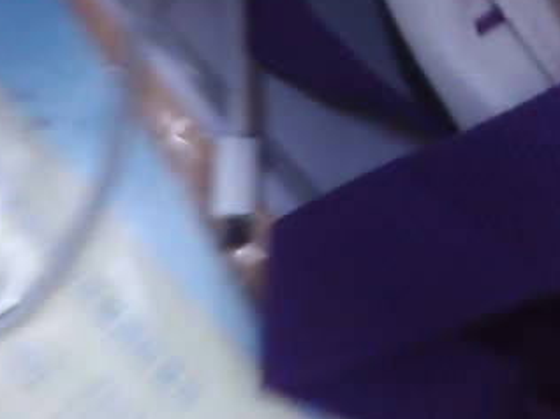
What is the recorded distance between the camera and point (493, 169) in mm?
138

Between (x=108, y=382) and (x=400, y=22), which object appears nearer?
(x=400, y=22)

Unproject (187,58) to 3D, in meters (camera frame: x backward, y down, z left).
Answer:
(-0.193, -0.036, 0.022)

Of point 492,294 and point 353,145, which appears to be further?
point 353,145

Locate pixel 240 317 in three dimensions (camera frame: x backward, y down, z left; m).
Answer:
(-0.185, 0.025, 0.009)

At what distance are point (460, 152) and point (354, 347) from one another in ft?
0.137

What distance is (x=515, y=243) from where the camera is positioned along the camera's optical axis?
139mm

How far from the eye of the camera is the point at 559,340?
0.167 metres

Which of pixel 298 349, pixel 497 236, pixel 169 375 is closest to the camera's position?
pixel 497 236

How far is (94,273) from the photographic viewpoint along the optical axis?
0.183 m

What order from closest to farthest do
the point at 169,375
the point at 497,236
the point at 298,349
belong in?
the point at 497,236 < the point at 298,349 < the point at 169,375

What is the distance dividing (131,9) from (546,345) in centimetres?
11.9

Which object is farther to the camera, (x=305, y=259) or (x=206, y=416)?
(x=206, y=416)

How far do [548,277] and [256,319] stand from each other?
70 millimetres

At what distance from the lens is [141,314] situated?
183 millimetres

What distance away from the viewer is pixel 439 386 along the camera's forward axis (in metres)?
0.166

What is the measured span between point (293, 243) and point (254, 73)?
1.97 inches

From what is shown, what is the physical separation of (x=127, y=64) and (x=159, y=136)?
0.73 inches

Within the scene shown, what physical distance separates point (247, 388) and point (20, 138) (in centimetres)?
7.9

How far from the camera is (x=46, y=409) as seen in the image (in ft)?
0.590

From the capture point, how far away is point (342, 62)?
165 millimetres

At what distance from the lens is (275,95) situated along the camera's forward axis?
19.2cm

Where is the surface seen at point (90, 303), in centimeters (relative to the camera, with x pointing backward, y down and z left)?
(-18.2, 2.2, 4.4)
